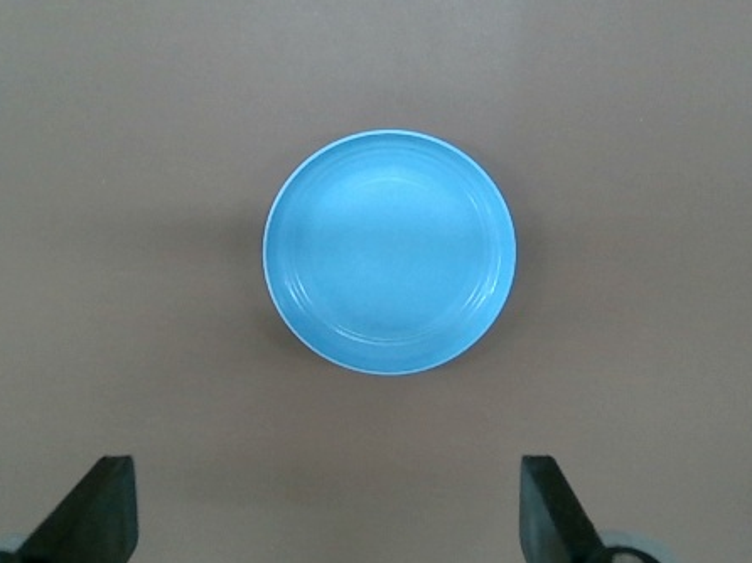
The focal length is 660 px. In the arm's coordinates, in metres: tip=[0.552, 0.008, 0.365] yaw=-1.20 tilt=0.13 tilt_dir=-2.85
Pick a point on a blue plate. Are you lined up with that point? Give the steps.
Blue plate: at (392, 250)
Going straight down, the gripper lands at: (362, 201)
Gap right in the image ~ 0.022 m
Gap up in the image ~ -0.041 m
Image right, in the arm's axes = (cos(yaw), sin(yaw)) = (cos(-1.20), sin(-1.20)) = (0.362, -0.932)
Image up, in the arm's axes = (-sin(yaw), cos(yaw)) = (0.932, 0.362)
Move = gap right * image right + gap up * image up = 0.022 * (0.362, -0.932) + (-0.041) * (0.932, 0.362) = (-0.030, -0.035) m
Target = tip + move = (0.552, 0.008) + (-0.030, -0.035) = (0.522, -0.027) m
Distance to move = sqrt((-0.030)**2 + (-0.035)**2) = 0.046 m
Lined up (within 0.02 m)? 0.046 >= 0.02, so no
